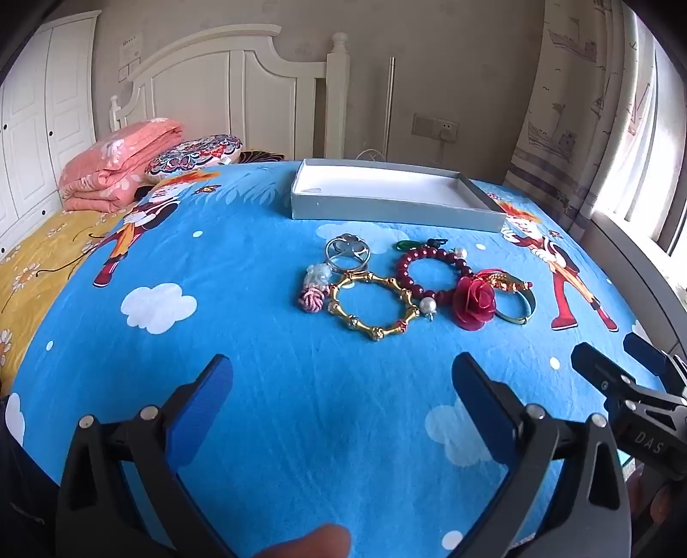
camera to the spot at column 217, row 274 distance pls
224 mm.
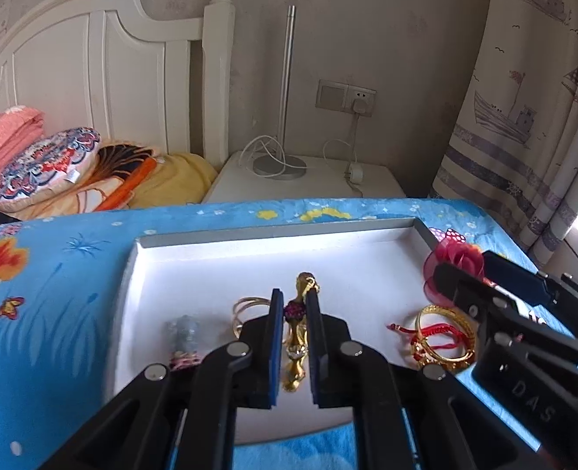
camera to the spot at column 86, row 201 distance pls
485 mm.
